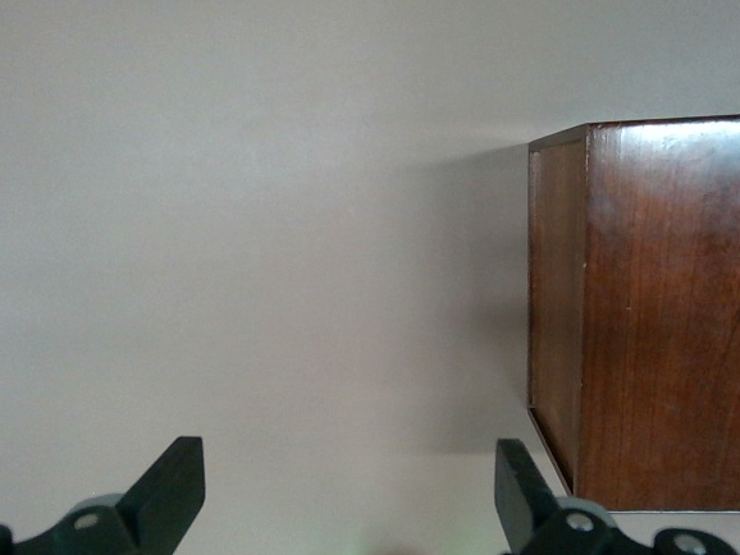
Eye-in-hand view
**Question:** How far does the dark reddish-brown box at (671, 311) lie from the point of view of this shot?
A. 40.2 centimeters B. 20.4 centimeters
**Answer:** A

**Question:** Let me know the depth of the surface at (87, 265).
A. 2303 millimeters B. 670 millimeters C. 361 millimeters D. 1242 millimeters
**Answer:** B

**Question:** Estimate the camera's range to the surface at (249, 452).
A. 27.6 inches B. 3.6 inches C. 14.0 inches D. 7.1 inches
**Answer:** A

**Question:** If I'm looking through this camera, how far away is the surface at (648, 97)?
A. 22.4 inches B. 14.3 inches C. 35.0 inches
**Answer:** A

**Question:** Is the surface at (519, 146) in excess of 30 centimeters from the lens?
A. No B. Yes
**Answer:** B

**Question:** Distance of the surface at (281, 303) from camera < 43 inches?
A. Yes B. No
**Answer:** A

